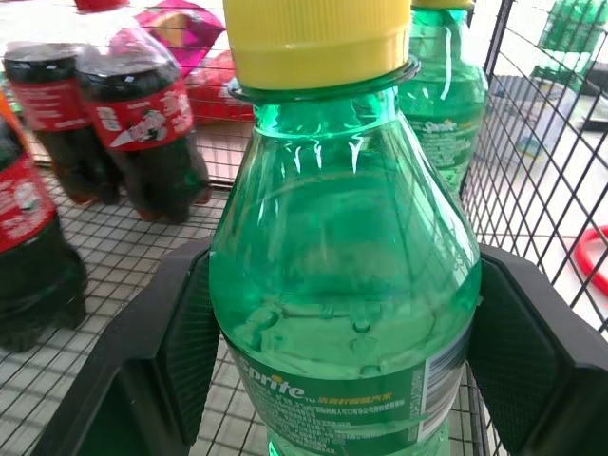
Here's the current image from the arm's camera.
dist the surface at (124, 262) to the surface at (431, 401)? In m, please. No need to be exact. Just the number. 0.24
Length of the straight line joining the surface at (462, 161) and the surface at (282, 32)? In m, please. No need to be exact. Just the number. 0.18
What is the Euclidean distance between the surface at (131, 143) and the surface at (88, 93)? In m, please. No need to be exact. Just the number. 0.04
Camera distance of the surface at (438, 257)? In m, please. No need to be exact. Just the number. 0.07
What's the z-distance of the surface at (282, 32) from the camera? In m, please. No need to be exact. Just the number. 0.05
what is distance of the surface at (124, 262) to the camera
In m, please. No need to be exact. Just the number. 0.26
In terms of depth, which comes first from the camera: the surface at (431, 401) or the surface at (462, 161)? surface at (431, 401)
Distance of the surface at (88, 93) from the lens? In m, please. No need to be exact. Just the number. 0.22
